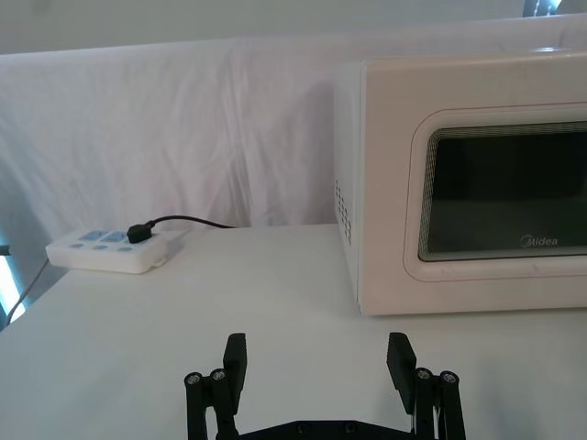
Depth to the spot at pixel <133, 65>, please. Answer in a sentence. The picture puts the spot at pixel <133, 65> at a depth of 60.3 centimeters.
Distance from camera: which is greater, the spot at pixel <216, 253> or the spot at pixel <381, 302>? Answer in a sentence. Between the spot at pixel <216, 253> and the spot at pixel <381, 302>, the object deeper in the scene is the spot at pixel <216, 253>.
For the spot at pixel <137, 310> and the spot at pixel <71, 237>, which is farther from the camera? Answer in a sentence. Comparing the spot at pixel <71, 237> and the spot at pixel <137, 310>, the more distant object is the spot at pixel <71, 237>.
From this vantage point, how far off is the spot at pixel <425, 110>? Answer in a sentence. The range from the camera to the spot at pixel <425, 110> is 28.4 centimeters.
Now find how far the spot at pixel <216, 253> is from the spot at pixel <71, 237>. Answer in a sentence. As the crow flies, the spot at pixel <71, 237> to the spot at pixel <216, 253> is 23.2 centimeters.
